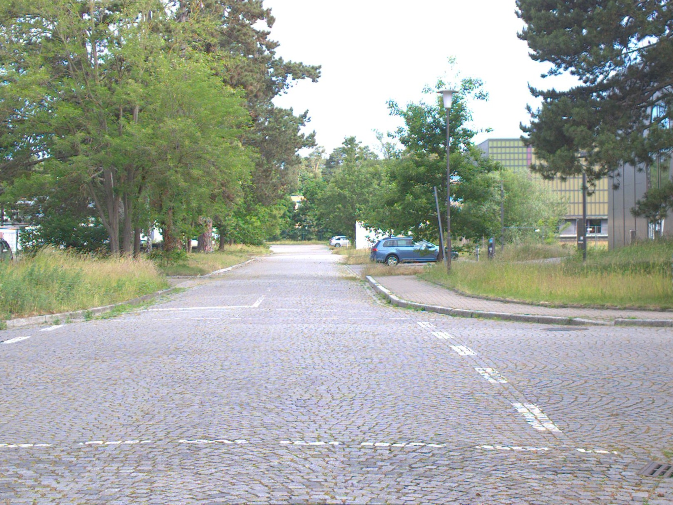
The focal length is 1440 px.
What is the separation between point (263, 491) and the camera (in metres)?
8.53

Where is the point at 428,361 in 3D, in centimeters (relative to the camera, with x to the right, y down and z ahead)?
(106, 124, 1653)

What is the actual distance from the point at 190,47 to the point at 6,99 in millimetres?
9651

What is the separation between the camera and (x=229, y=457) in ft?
31.7

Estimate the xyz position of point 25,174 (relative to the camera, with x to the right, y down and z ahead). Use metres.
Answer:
(-13.38, -3.31, 61.78)

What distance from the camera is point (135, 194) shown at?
56.3 m

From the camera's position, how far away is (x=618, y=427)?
11.6 metres

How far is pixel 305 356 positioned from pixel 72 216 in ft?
138

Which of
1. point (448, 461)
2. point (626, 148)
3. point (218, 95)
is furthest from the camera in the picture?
point (218, 95)

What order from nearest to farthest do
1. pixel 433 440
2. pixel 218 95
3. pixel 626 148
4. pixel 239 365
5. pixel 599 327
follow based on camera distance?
1. pixel 433 440
2. pixel 239 365
3. pixel 599 327
4. pixel 626 148
5. pixel 218 95

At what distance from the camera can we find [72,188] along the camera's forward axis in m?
56.5

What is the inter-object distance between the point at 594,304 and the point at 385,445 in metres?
18.5

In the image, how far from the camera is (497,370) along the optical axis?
15.4m

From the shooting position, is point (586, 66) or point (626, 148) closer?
point (626, 148)

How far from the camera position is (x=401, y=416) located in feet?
38.6

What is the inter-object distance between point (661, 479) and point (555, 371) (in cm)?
595

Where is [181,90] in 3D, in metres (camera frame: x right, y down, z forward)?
(-5.88, -6.12, 54.64)

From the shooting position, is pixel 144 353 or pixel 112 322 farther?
pixel 112 322

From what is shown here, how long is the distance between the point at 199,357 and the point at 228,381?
8.96 feet

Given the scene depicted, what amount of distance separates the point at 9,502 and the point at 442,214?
45521 mm

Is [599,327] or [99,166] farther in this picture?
[99,166]

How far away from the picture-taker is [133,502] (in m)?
8.11

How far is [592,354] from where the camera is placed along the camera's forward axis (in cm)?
1761
